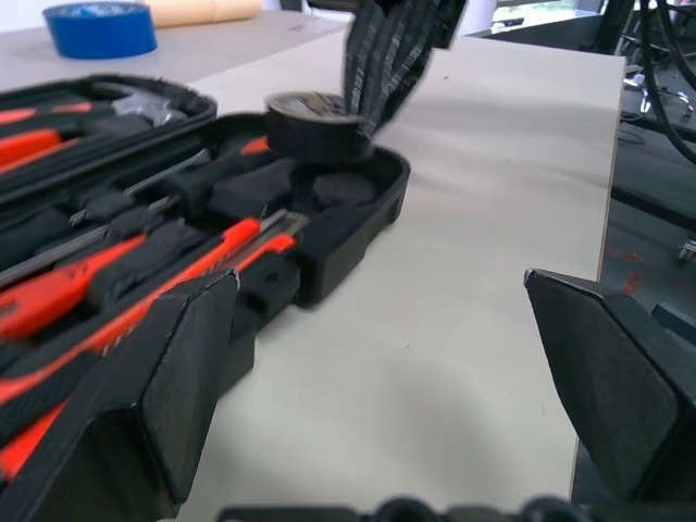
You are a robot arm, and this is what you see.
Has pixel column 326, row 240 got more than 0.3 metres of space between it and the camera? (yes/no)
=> No
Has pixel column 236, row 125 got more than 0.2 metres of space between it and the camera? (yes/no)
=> Yes
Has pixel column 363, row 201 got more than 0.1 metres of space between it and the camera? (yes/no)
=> Yes
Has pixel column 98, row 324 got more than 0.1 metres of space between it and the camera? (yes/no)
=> Yes
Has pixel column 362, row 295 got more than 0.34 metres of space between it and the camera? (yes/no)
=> No
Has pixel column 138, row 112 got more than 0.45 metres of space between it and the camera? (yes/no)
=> No
